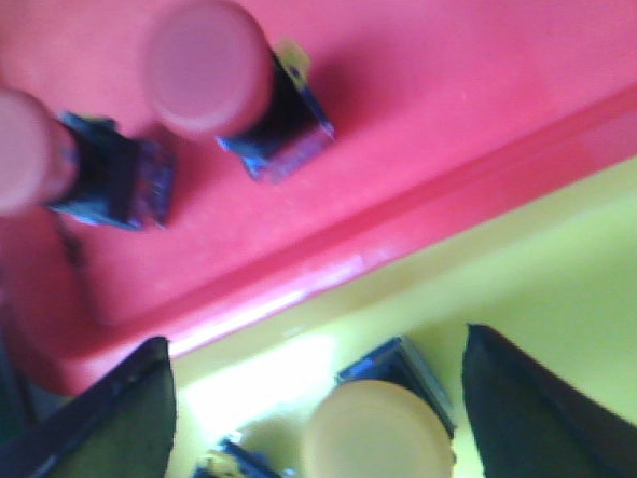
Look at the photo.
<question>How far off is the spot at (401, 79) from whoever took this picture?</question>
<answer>21.2 cm.</answer>
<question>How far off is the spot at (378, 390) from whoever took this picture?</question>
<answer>13.8 cm.</answer>
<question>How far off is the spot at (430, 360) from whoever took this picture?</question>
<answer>20.8 cm.</answer>
